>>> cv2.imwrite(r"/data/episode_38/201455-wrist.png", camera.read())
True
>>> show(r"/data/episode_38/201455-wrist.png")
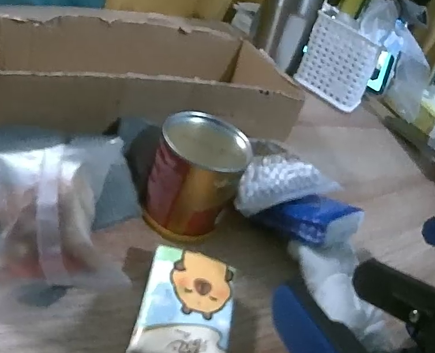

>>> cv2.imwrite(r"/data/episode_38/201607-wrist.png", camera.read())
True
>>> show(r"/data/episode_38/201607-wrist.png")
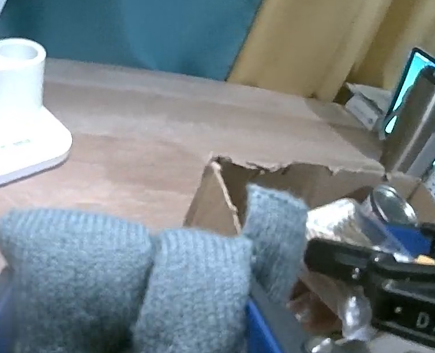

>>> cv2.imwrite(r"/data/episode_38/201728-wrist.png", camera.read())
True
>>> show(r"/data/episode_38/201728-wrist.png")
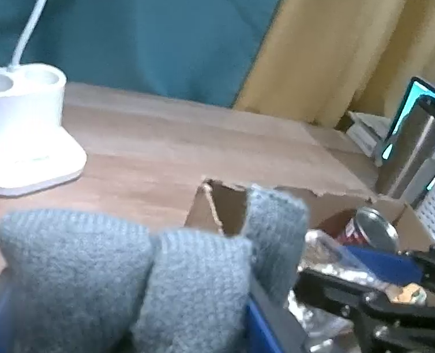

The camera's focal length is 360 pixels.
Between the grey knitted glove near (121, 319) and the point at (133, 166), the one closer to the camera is the grey knitted glove near (121, 319).
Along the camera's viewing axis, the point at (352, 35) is 50.3cm out.
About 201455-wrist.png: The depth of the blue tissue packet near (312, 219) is 21.6cm.
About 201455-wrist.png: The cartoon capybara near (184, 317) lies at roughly 15.5cm from the camera.
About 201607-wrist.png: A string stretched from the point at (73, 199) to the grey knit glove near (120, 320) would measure 16.9cm.
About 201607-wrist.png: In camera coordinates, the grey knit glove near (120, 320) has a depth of 9.1cm.
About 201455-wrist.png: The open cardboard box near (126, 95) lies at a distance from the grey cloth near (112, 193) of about 7.3cm.
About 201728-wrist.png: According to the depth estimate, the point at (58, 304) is 8.5cm from the camera.
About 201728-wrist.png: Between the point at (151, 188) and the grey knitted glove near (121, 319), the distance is 24.5cm.
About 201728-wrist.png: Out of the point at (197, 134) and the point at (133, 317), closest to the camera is the point at (133, 317).
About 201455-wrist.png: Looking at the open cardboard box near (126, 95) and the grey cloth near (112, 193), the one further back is the open cardboard box.
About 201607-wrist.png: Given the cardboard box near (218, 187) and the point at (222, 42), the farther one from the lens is the point at (222, 42).
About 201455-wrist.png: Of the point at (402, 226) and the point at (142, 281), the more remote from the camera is the point at (402, 226).
